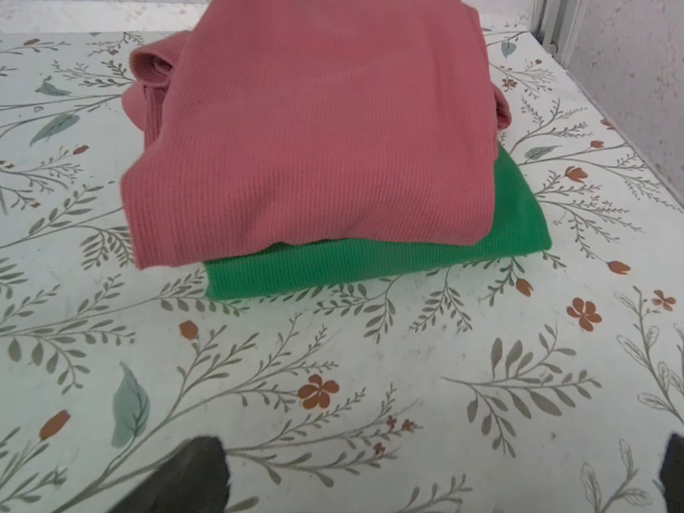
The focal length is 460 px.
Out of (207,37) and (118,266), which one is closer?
(207,37)

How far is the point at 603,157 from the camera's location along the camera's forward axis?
28.2 cm

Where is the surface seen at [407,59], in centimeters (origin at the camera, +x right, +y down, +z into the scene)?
(3.0, -8.4, 20.0)

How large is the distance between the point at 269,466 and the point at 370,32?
0.181 m

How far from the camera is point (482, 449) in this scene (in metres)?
0.176

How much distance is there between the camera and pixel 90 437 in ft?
0.646

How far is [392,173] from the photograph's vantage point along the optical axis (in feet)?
0.564

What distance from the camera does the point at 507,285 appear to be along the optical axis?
0.728 feet

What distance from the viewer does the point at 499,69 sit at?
0.362m

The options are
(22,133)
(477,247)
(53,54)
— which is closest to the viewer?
(477,247)

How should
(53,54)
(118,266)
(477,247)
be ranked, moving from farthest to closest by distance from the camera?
(53,54) > (118,266) > (477,247)

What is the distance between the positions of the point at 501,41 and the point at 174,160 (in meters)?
0.346

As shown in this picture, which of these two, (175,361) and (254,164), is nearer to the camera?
(254,164)

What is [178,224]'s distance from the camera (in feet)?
0.565

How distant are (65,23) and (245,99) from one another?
0.344 meters

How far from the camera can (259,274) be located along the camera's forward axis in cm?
21.3

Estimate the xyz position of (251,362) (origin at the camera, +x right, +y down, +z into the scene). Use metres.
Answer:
(-0.034, 0.040, 0.209)

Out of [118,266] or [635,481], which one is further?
[118,266]

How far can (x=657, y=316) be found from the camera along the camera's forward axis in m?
0.202

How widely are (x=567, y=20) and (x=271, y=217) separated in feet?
1.374

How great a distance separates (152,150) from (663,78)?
0.373m

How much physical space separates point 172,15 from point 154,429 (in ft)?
1.217

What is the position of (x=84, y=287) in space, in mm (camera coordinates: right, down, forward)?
(-111, 11, 241)
